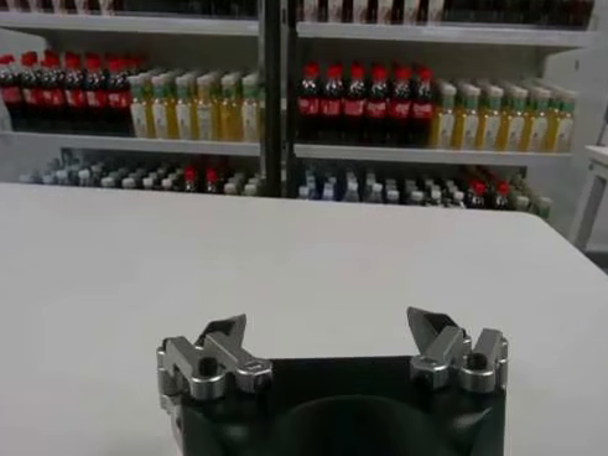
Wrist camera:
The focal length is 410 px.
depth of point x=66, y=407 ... 26.6 centimetres.
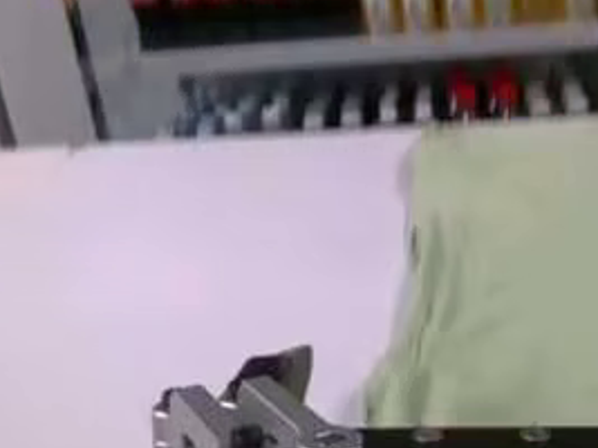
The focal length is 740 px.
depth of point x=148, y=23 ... 132.9 centimetres.
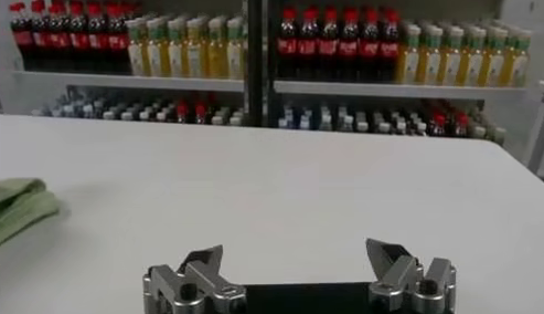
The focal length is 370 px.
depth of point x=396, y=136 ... 60.0 centimetres.
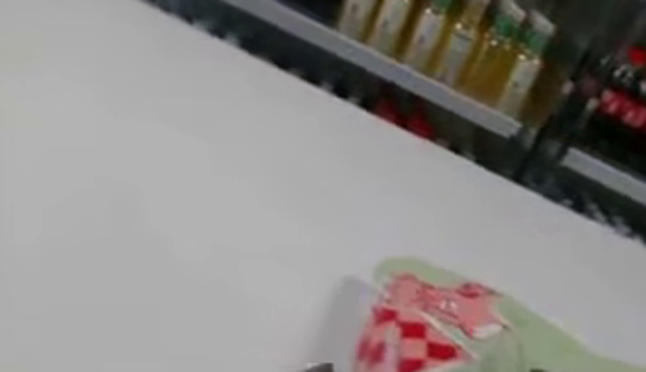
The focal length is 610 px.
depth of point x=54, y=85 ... 35.7 centimetres.
